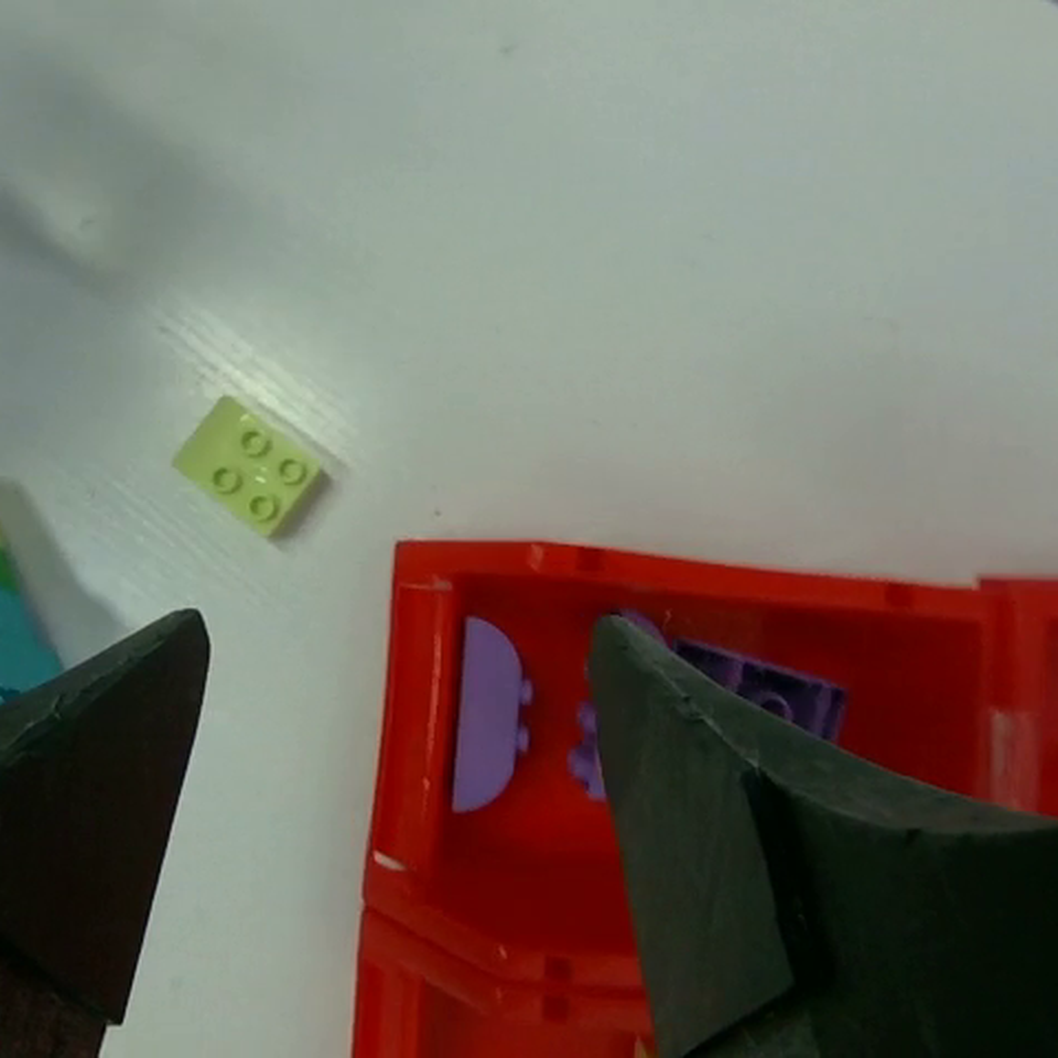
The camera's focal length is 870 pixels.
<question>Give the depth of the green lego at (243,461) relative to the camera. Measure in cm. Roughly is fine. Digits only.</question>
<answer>30</answer>
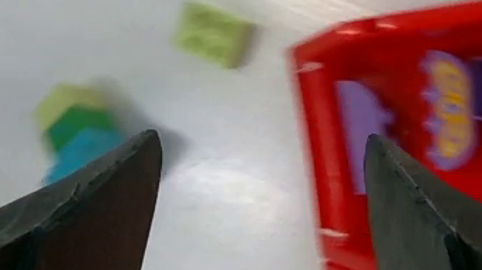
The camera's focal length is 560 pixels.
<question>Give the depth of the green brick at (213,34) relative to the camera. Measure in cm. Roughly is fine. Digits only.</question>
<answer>34</answer>
